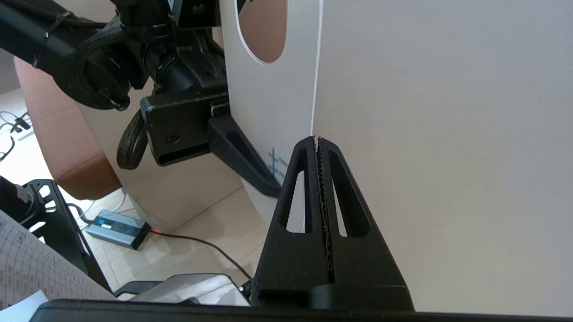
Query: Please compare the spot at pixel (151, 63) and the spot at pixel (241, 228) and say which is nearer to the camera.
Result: spot at pixel (151, 63)
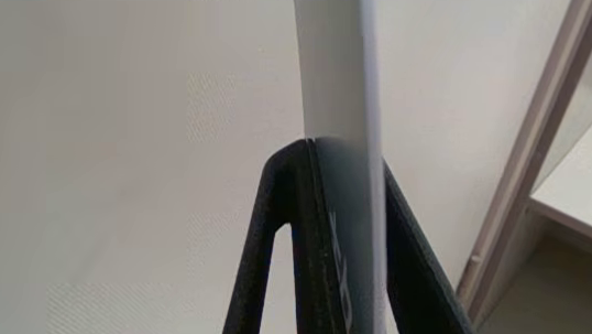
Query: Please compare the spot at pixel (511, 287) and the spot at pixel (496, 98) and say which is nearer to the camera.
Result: spot at pixel (496, 98)
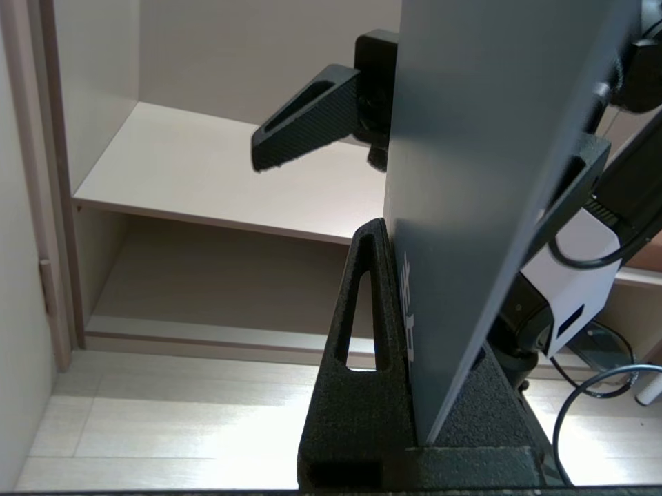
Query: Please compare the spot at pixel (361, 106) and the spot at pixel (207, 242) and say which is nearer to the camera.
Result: spot at pixel (361, 106)
